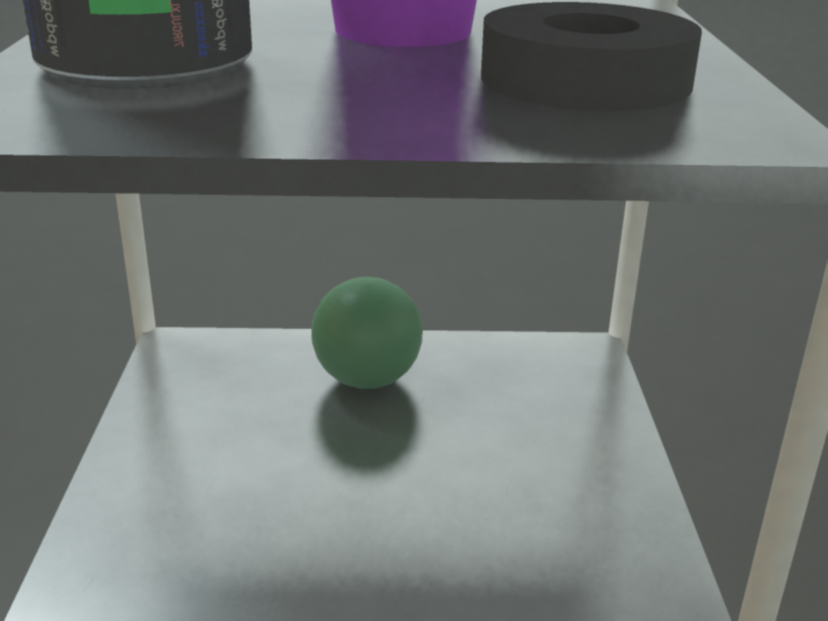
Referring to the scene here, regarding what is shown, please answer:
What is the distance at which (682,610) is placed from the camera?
14.46 inches

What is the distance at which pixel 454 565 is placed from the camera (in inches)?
15.21

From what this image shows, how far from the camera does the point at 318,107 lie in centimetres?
29.6

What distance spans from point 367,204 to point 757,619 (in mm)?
946

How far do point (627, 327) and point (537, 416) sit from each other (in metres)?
0.100

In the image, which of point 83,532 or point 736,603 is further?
point 736,603

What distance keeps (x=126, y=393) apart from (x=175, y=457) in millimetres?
63

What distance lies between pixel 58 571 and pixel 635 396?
0.285 meters

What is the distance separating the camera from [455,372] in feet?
1.684

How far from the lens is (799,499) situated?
1.000 ft

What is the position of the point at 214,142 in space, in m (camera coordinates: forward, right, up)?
(0.266, -0.055, 0.046)

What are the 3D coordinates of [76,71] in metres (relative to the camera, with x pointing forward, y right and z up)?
(0.305, -0.107, 0.076)

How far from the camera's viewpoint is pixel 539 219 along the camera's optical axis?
3.928 feet

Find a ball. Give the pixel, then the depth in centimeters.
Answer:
(366,332), 46.3 centimeters

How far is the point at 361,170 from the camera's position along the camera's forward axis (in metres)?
0.257

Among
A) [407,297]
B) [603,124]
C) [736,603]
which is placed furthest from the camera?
[736,603]

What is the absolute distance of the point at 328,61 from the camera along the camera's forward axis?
1.134 feet

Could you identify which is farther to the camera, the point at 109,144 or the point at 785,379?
the point at 785,379
